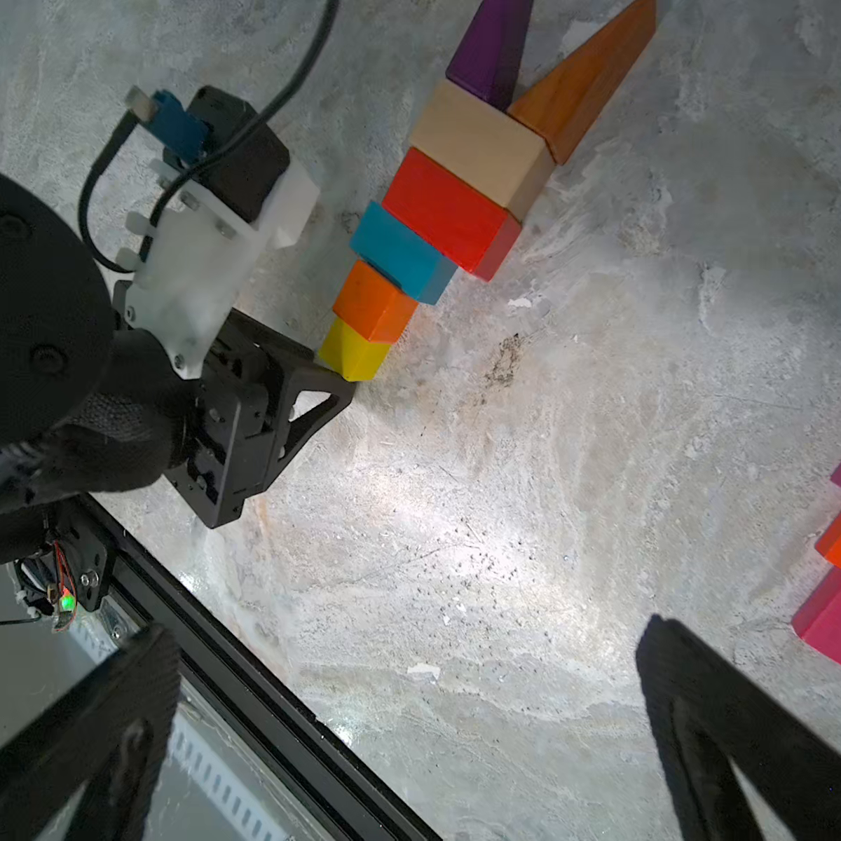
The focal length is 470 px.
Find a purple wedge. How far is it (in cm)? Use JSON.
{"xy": [487, 45], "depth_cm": 21.2}
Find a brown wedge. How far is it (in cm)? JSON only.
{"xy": [582, 73], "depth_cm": 19.8}
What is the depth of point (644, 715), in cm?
22.3
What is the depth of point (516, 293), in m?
0.23
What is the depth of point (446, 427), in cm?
25.5
